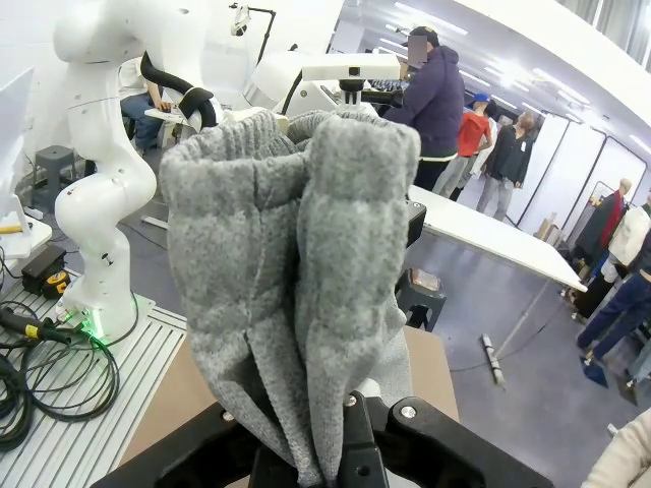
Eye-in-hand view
In camera coordinates, the surface at (x=560, y=295) has a depth of 3.72 m.
The extra depth of the surface at (x=624, y=272) over the surface at (x=132, y=390) is 2.06 m.
The distance separating the surface at (x=327, y=16) and the surface at (x=624, y=272) is roughly 3.92 m.
The surface at (x=575, y=412) is at a depth of 2.04 m.
The distance from the surface at (x=560, y=295) to the surface at (x=571, y=135) is 2.64 m.
The surface at (x=327, y=16) sits 3.27 m from the camera.
From the viewpoint of this photo, the surface at (x=355, y=216) is 0.07 m away.
The range from the camera to the surface at (x=571, y=135) is 4.56 m.
